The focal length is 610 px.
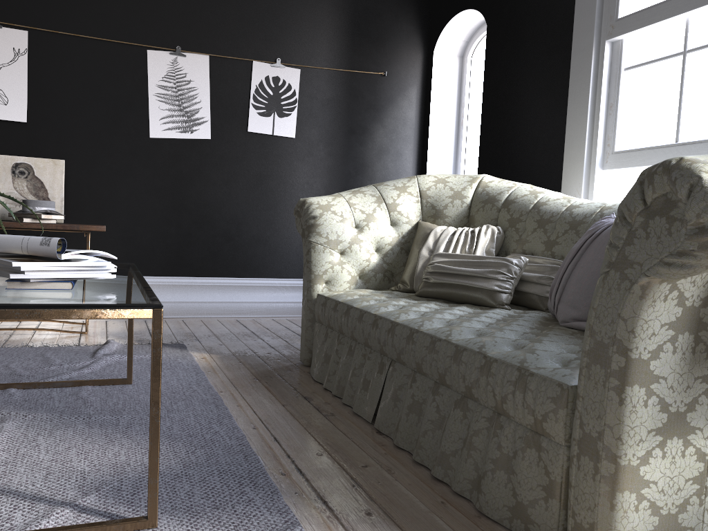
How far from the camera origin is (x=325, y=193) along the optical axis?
17.4 feet

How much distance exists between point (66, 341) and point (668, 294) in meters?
3.48

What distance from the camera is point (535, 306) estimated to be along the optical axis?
2711 millimetres

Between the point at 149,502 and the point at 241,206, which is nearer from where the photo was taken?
the point at 149,502

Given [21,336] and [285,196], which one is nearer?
[21,336]

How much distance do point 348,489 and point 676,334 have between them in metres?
1.00

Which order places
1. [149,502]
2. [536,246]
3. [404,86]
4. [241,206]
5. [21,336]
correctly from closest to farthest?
[149,502]
[536,246]
[21,336]
[241,206]
[404,86]

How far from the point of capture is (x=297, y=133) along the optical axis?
204 inches

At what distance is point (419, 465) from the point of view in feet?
6.68

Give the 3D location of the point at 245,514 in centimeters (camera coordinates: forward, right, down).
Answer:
(161, -28, 62)

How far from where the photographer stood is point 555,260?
2.76 m

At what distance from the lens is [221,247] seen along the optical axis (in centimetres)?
502

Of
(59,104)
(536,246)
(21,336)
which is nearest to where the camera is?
(536,246)

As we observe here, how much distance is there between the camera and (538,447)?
158cm

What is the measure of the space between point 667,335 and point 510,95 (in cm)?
346

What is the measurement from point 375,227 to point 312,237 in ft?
1.21

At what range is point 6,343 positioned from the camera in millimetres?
3634

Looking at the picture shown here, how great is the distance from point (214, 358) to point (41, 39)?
9.07ft

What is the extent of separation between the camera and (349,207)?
3.47 m

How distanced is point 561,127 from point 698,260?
118 inches

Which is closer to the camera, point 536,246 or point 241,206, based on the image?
point 536,246

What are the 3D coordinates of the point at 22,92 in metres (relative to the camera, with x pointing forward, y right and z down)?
(4.38, -2.37, -1.32)

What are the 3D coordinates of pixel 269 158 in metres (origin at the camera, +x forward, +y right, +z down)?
(5.10, -0.70, -0.99)
